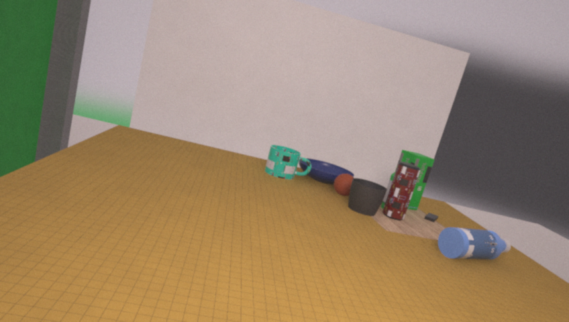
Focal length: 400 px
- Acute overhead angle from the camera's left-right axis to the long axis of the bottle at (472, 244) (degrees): 27
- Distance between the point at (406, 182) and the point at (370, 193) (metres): 0.095
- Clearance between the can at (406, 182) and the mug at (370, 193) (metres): 0.015
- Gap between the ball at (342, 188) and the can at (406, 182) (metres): 0.088
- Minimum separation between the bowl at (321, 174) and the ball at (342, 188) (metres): 0.012
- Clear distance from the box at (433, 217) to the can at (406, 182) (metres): 0.090
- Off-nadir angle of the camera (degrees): 79
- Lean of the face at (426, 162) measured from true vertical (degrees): 0
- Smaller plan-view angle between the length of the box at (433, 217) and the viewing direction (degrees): 28
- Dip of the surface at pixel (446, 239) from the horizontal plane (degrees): 90
